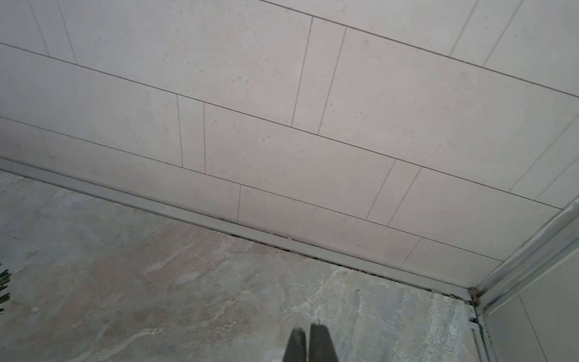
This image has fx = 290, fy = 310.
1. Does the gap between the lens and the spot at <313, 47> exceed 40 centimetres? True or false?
False.
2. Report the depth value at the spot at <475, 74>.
29.5 centimetres.
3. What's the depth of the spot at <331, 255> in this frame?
50.3 centimetres.
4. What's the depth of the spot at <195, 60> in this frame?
35.2 centimetres.
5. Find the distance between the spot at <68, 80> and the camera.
40.9 centimetres.
